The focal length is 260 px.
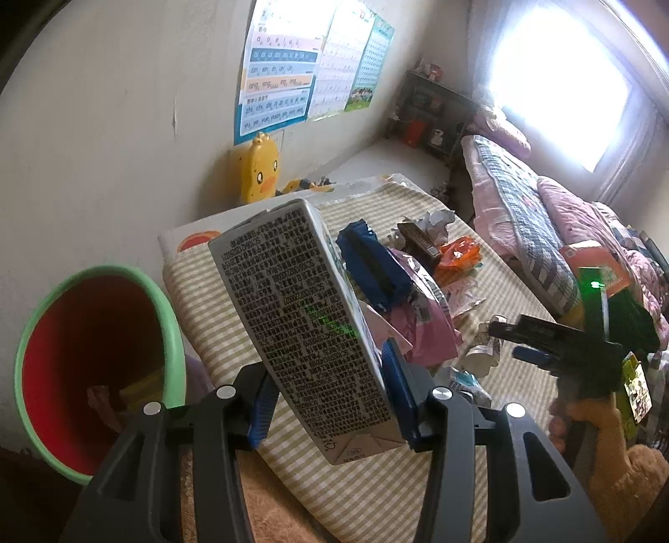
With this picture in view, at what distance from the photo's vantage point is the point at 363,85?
108.6 cm

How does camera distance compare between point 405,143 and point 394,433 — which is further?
point 405,143

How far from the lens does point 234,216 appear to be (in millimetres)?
347

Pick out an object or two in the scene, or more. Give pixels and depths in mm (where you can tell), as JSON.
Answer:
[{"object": "round bin", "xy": [100, 368]}, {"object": "checked tablecloth", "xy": [376, 493], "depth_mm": 173}]

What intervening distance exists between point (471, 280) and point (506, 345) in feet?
0.387

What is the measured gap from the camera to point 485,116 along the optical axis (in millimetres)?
1491

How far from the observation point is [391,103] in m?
1.727

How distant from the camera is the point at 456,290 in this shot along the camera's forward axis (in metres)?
0.320

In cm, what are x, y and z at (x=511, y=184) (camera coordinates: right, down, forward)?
(66.9, -36.7, 75.1)

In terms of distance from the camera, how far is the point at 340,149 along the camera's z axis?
1.357 m

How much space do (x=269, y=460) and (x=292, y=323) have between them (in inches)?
6.90

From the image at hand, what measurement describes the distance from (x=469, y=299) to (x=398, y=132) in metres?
2.309

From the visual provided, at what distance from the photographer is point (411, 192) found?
0.500 meters

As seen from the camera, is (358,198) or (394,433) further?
(358,198)

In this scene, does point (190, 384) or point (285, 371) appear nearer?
point (285, 371)

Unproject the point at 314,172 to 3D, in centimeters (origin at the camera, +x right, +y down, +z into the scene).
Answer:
(-10.3, -54.2, 119.4)

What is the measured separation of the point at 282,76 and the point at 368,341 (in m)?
0.808

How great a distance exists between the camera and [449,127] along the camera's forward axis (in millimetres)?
1949
